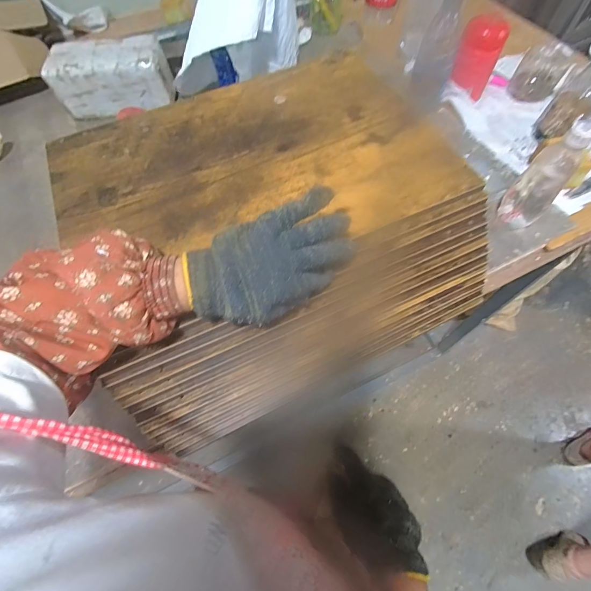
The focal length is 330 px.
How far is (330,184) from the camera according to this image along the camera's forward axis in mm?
392

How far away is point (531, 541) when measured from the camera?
3.401 feet

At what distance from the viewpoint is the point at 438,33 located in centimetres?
58.5

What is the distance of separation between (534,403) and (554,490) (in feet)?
0.929

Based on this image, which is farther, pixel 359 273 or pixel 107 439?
pixel 359 273

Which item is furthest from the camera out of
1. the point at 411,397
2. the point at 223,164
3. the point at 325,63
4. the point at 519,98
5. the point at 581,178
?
the point at 411,397

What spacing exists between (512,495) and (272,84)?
139.2 centimetres

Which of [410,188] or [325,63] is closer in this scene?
[410,188]

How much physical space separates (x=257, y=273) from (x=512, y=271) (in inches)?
19.09

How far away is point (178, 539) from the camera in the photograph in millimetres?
214

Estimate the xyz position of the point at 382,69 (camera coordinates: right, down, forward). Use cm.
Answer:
(21.7, -56.1, 81.6)

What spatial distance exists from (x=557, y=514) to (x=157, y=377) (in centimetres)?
137.5

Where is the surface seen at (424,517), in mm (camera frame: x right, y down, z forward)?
(423, 729, 1082)

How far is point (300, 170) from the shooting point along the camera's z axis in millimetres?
406

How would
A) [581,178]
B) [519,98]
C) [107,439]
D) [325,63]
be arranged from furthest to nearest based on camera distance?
1. [519,98]
2. [581,178]
3. [325,63]
4. [107,439]

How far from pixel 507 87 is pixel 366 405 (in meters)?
1.027

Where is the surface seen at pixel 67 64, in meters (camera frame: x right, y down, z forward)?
(-0.435, -0.441, 0.626)

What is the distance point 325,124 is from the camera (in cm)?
44.2

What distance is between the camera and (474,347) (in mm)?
1317

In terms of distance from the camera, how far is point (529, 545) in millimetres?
1035

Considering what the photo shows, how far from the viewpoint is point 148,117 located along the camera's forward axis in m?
0.460

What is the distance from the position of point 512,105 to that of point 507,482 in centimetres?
116.2
